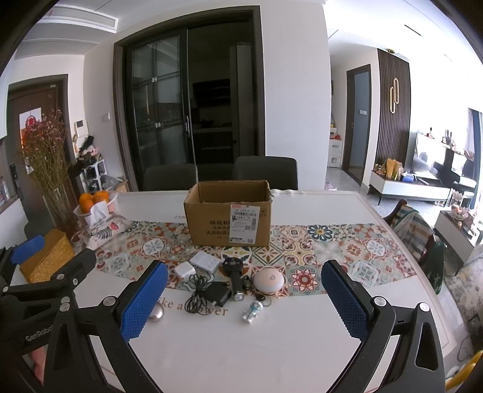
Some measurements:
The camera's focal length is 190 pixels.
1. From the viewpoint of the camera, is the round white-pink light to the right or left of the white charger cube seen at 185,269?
right
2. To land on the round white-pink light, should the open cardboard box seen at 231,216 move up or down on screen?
down
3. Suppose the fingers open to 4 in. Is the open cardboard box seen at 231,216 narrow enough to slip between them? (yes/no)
no
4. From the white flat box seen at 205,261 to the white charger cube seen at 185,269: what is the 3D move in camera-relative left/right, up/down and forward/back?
left 1.8 in / down 0.5 in / back 1.7 in
